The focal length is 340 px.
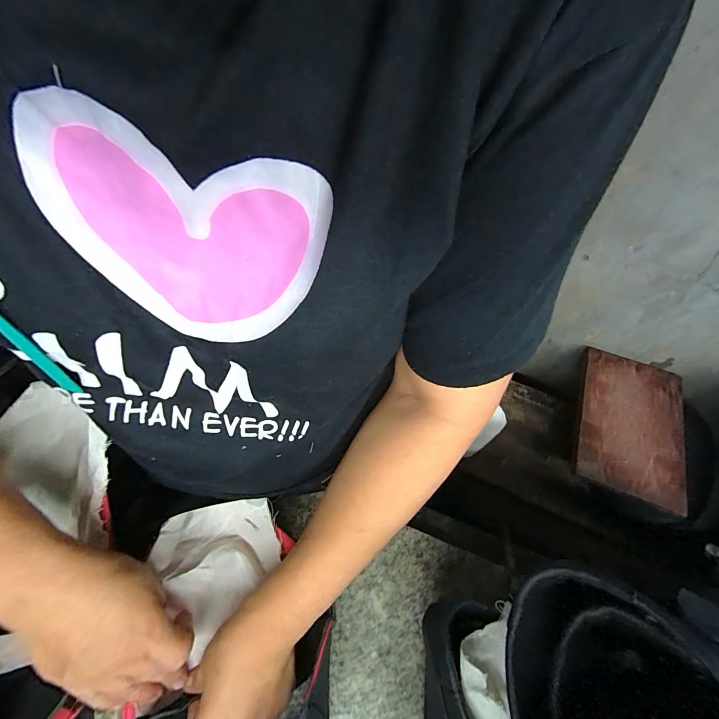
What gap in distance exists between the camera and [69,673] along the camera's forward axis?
0.751ft

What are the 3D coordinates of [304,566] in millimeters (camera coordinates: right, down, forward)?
(-41, 154, 253)

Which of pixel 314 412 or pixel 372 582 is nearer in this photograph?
pixel 314 412

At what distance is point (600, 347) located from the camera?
713 mm

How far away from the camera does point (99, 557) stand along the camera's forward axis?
0.246 metres

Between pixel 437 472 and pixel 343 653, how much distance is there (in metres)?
0.225

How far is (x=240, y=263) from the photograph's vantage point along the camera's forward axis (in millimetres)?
152

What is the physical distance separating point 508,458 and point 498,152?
0.748m

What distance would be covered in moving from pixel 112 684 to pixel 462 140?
395 millimetres

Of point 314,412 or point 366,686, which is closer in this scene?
point 314,412

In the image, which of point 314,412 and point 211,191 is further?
point 314,412

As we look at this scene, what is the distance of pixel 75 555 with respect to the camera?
0.234 metres

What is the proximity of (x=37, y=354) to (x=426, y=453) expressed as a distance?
23.6 centimetres

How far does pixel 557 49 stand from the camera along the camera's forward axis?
0.330 feet

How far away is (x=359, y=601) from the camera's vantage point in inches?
13.57

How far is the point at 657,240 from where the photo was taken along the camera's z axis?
1.760ft

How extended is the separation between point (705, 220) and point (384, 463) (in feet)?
1.962

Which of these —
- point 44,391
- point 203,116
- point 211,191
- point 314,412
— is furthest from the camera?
point 44,391

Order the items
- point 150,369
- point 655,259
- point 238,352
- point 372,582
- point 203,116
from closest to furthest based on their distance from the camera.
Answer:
1. point 203,116
2. point 238,352
3. point 150,369
4. point 372,582
5. point 655,259

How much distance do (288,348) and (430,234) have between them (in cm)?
8.0

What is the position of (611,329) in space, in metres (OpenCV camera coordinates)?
(0.499, -0.058, 0.674)

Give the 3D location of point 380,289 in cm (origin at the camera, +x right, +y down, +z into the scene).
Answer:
(0.9, -3.0, 14.7)

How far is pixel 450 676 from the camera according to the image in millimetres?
236
